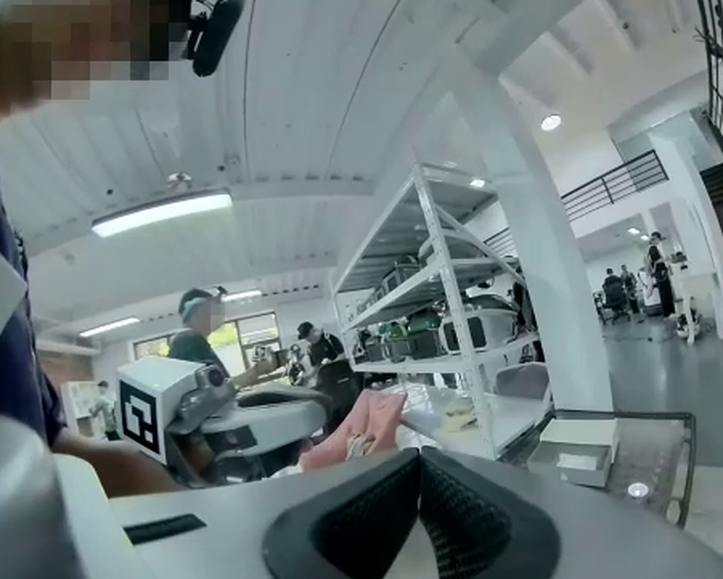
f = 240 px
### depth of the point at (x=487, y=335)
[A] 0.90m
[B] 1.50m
A

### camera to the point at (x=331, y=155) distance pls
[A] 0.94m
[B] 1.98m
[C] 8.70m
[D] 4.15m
B

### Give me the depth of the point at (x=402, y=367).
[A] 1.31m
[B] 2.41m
A

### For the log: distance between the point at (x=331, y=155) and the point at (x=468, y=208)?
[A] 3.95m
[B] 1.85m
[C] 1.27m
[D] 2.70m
C

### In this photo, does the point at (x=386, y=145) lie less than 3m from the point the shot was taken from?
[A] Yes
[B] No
A

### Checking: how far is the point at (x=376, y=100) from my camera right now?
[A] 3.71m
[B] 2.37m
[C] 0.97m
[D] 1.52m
D

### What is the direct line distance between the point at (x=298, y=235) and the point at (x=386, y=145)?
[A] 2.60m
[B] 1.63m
B

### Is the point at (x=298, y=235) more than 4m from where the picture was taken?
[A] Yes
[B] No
B

